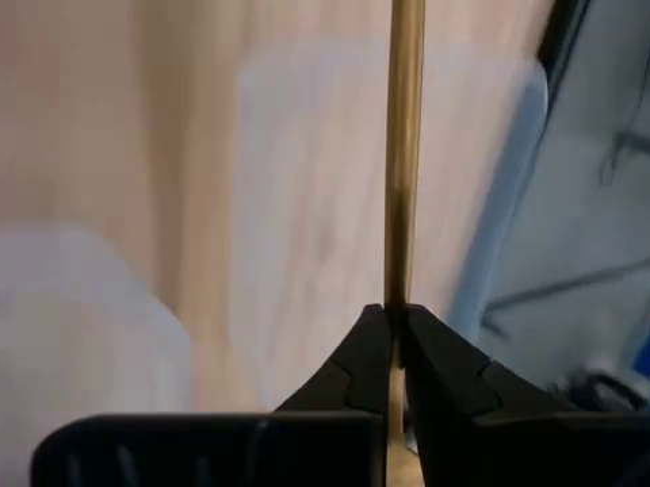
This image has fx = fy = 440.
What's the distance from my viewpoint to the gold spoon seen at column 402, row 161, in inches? 3.8
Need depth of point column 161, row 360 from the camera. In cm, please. 25.3
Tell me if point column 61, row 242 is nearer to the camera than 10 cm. nope
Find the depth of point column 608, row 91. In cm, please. 196.2
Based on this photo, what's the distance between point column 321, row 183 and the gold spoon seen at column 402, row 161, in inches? 6.5
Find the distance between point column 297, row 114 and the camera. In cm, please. 23.1
